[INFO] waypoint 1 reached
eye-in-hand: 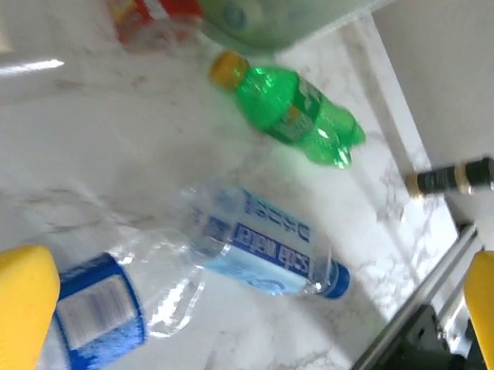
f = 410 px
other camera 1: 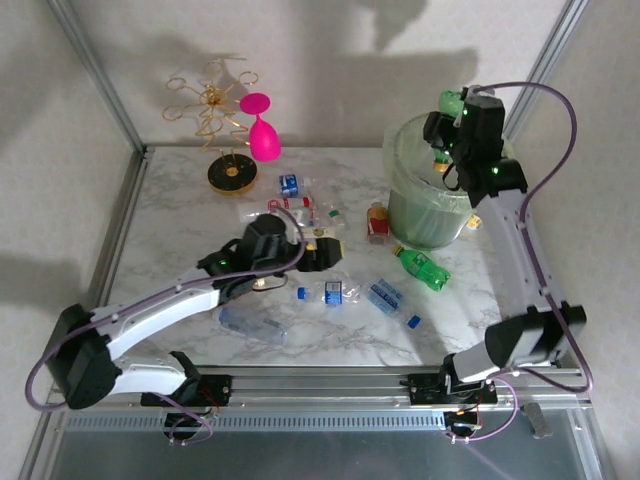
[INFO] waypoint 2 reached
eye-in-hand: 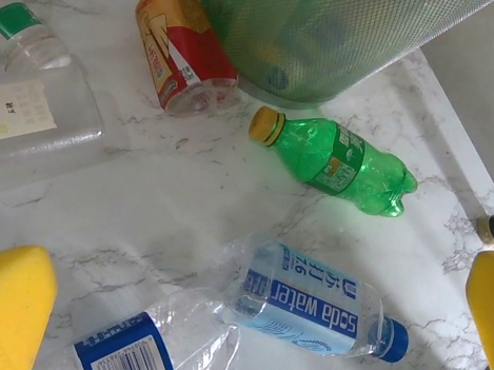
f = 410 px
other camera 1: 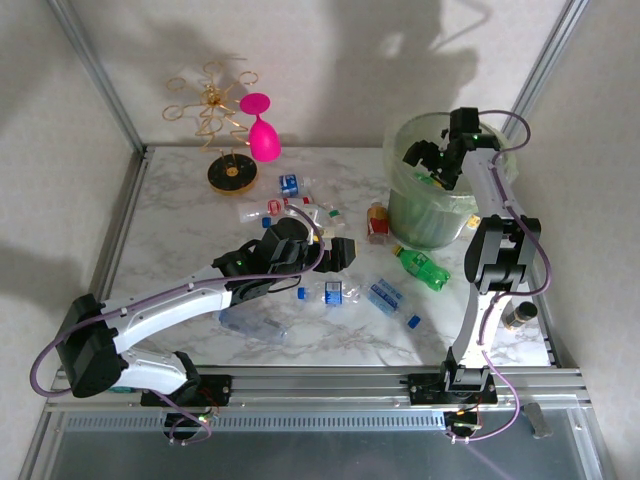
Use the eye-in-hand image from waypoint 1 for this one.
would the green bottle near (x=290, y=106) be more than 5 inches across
No.
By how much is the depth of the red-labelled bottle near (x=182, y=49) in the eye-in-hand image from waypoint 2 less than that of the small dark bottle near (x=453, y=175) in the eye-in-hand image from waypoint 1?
7.6 inches.
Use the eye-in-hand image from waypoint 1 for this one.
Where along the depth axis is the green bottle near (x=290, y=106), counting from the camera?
13.8 inches.
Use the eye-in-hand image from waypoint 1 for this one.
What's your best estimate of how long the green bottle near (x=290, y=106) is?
6.0 inches.
